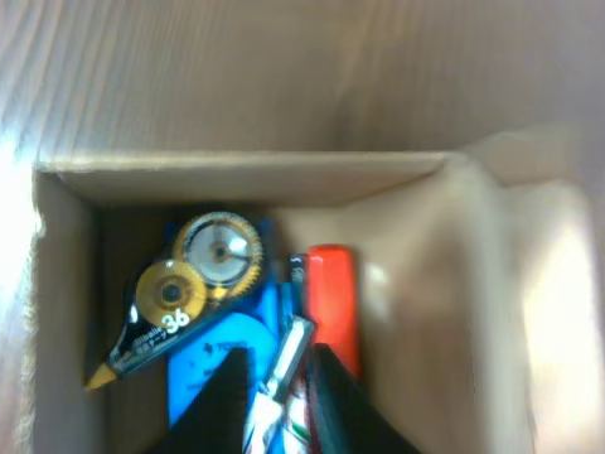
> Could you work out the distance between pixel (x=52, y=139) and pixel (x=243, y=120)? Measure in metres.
0.099
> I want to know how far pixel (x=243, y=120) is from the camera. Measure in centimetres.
23.0
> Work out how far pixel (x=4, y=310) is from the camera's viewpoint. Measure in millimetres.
184
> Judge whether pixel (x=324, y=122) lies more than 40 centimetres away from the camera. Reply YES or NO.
NO
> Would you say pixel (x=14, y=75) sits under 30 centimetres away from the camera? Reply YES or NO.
YES
